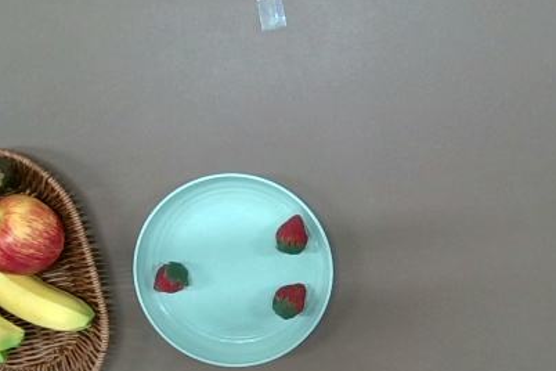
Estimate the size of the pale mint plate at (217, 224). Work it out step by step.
Actual size ≈ 19.8 cm
Opposite edges: (134, 269), (332, 269)
Size in the image = 332 - 134 = 198 px
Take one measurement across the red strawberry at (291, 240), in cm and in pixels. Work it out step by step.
Actual size ≈ 3.6 cm
Opposite edges: (291, 216), (291, 254)
Size in the image = 254 - 216 = 38 px
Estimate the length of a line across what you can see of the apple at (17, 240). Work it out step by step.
Actual size ≈ 7.2 cm
Opposite edges: (2, 271), (38, 199)
Size in the image = sqrt((38 - 2)^2 + (271 - 199)^2) = 80 px
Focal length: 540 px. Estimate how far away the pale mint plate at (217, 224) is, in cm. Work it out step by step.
Depth = focal length * actual size / size in the image = 540 * 19.8 / 198 = 54.0 cm
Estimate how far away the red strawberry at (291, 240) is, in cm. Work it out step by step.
Depth = focal length * actual size / size in the image = 540 * 3.6 / 38 = 51.2 cm
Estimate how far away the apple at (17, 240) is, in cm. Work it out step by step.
Depth = focal length * actual size / size in the image = 540 * 7.2 / 80 = 48.6 cm
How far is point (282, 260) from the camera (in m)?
0.551
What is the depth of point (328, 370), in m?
0.577
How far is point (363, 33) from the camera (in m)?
0.512
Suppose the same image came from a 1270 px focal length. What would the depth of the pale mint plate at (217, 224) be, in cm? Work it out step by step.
Depth = focal length * actual size / size in the image = 1270 * 19.8 / 198 = 127.0 cm
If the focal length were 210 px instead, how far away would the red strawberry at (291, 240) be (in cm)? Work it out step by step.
Depth = focal length * actual size / size in the image = 210 * 3.6 / 38 = 19.9 cm
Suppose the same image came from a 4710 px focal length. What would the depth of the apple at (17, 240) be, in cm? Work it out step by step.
Depth = focal length * actual size / size in the image = 4710 * 7.2 / 80 = 423.9 cm
